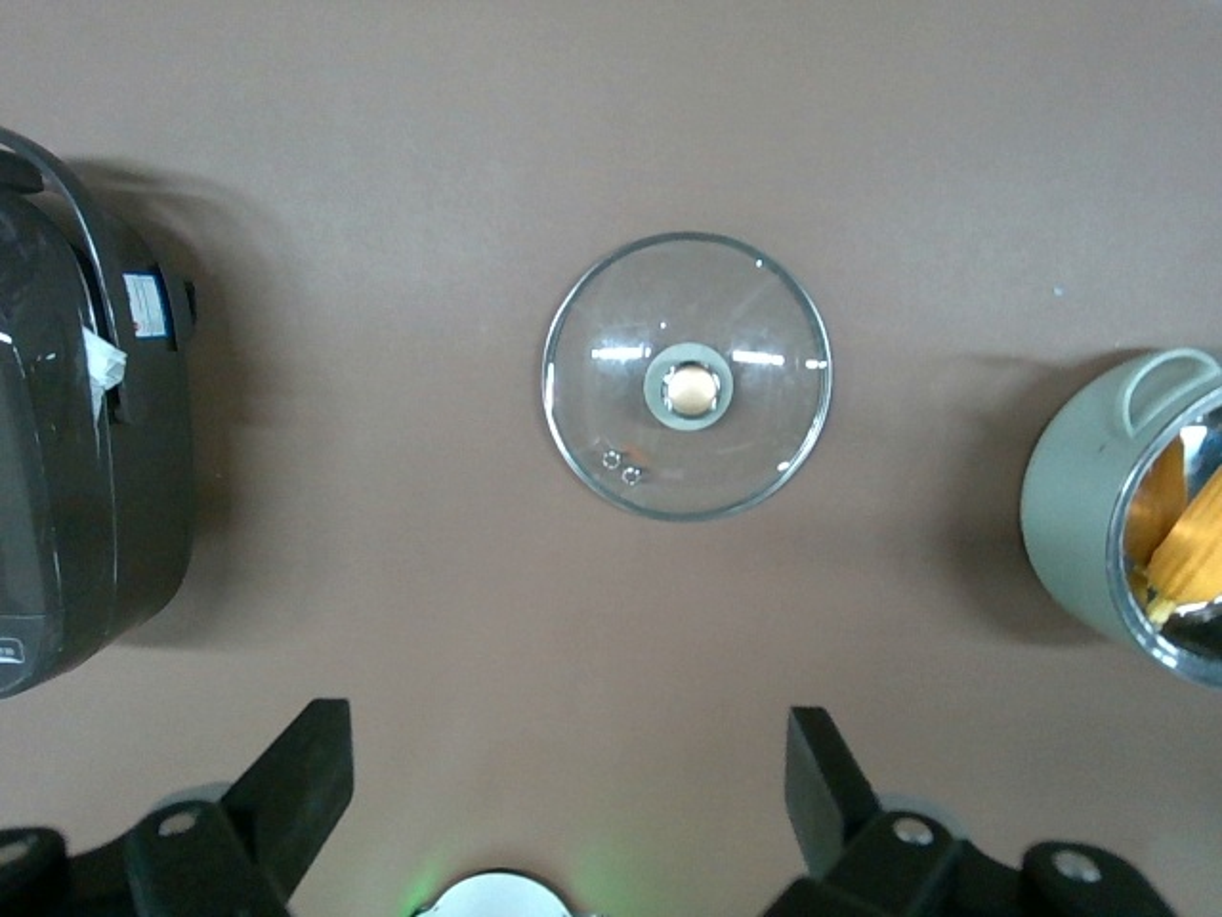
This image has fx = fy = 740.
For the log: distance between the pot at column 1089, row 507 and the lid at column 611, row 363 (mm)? Just about 374 millimetres.
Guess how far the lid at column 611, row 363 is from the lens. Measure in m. Roughly 0.619 metres.
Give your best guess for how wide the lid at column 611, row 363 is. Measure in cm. Something like 24.1 centimetres.
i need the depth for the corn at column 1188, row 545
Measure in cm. 56.4 centimetres, roughly.
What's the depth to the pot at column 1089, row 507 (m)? Its depth is about 0.528 metres.
